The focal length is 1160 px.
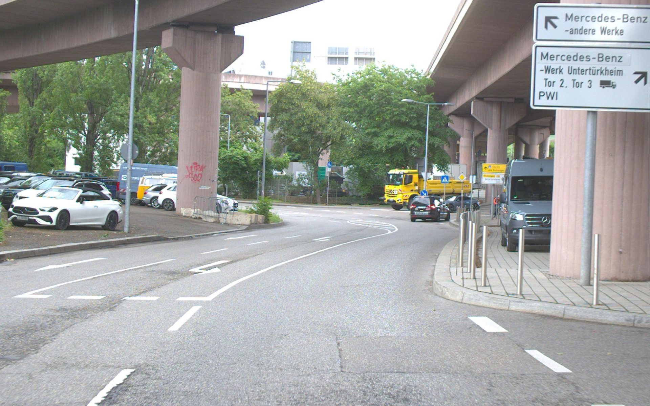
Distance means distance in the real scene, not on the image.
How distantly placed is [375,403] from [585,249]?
1146cm

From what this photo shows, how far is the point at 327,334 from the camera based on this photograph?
12.9 metres

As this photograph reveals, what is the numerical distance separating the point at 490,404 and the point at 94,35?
2420 inches

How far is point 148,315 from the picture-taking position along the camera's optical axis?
48.7ft

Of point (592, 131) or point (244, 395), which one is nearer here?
point (244, 395)

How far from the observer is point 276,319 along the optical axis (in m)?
14.6

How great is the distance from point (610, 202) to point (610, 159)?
708mm

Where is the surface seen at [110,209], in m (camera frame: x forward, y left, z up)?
(39.29, 7.20, -0.36)

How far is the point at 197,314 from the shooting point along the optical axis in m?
14.9

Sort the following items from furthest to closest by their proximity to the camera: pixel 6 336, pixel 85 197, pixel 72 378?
pixel 85 197
pixel 6 336
pixel 72 378

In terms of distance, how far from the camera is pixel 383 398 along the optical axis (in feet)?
28.8

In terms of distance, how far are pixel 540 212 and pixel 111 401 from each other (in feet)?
76.6

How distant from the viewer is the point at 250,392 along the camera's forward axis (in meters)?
9.08

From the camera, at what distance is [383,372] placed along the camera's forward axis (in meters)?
9.98

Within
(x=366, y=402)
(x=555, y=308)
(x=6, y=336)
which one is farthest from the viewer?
(x=555, y=308)

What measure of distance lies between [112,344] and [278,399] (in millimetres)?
3676

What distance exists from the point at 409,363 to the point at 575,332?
339 centimetres

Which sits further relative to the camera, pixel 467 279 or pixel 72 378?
pixel 467 279

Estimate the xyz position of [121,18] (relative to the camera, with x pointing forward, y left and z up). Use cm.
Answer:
(6423, 1117, 991)

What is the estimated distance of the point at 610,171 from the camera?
1897 cm

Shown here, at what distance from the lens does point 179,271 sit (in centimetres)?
2326

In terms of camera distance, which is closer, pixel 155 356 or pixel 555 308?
pixel 155 356

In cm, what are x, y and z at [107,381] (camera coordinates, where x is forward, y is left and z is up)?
(948, 176, -148)
